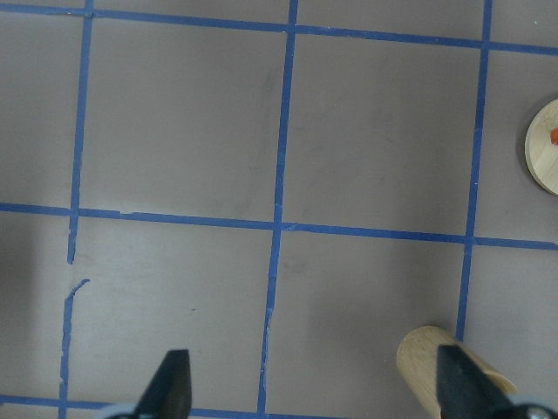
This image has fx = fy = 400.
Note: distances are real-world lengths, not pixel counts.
The segment joining the spot at (323, 216) and the spot at (452, 285) has a length of 0.182 m.
The depth of the spot at (199, 341) is 0.494 m.
Measured from the camera, the spot at (452, 285) is 0.497 m away.
